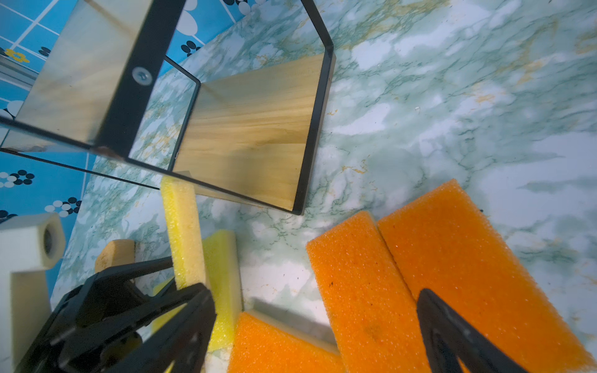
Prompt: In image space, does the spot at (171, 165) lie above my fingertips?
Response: yes

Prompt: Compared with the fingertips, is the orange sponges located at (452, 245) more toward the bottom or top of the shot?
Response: top

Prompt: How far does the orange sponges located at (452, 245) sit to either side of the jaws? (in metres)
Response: 0.098 m to the right

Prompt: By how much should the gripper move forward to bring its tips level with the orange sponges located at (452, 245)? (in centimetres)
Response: approx. 5.0 cm

